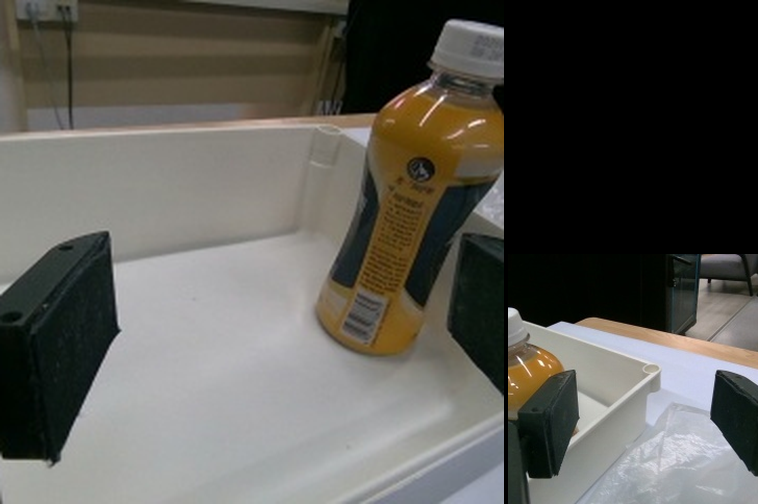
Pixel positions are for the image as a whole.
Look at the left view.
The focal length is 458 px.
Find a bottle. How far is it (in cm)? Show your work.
Pixel: (412, 200)
Edges: (339, 343), (497, 27)
Apparent size = √((497 − 339)² + (343 − 27)²) = 353 px
True size ≈ 16.5 cm
Distance from the camera = focal length × true size / apparent size = 458 × 16.5 / 353 = 21.4 cm
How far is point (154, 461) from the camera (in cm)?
19.0
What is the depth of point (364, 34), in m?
1.493
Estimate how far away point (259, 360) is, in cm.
24.3
